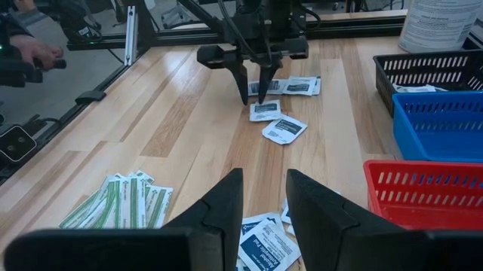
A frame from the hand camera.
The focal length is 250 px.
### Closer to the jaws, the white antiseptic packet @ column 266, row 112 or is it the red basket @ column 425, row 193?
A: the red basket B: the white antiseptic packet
A

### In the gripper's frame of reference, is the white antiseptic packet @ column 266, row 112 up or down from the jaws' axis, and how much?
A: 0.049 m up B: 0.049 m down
B

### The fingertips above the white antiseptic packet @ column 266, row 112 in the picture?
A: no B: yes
A

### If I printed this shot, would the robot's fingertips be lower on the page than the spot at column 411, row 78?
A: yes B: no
A

